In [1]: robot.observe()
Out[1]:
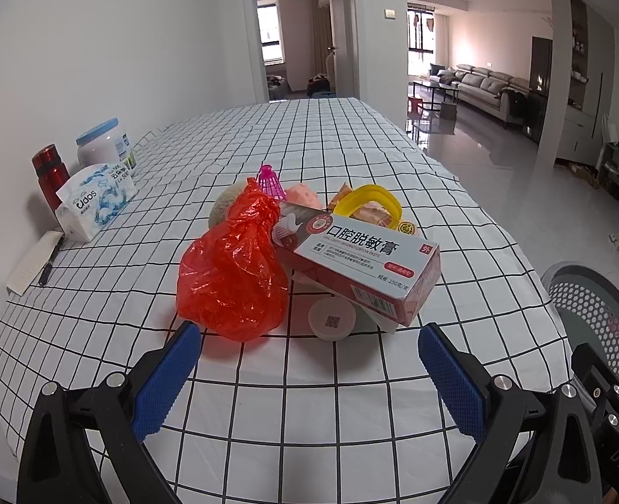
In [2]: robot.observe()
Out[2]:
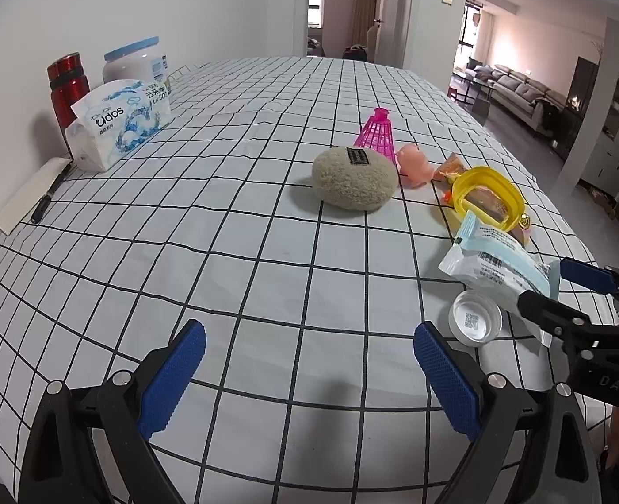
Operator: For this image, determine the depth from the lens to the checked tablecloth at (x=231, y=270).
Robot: 18.5 centimetres
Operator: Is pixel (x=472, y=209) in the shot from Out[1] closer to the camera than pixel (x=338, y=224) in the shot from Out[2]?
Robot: no
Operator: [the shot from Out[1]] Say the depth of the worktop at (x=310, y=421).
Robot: 16.9 centimetres
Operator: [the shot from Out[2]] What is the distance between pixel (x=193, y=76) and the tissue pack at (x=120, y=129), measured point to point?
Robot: 52.1 centimetres
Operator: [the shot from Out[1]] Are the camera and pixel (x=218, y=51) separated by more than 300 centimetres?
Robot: no
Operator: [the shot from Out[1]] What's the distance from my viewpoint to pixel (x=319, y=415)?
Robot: 17.2 centimetres
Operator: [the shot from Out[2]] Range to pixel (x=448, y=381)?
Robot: 7.6 centimetres
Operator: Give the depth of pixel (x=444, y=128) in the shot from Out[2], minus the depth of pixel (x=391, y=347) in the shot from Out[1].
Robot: 18.7 centimetres
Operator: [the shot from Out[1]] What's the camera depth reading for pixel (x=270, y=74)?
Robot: 491.8 centimetres
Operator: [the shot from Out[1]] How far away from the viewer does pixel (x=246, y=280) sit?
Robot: 18.6 centimetres
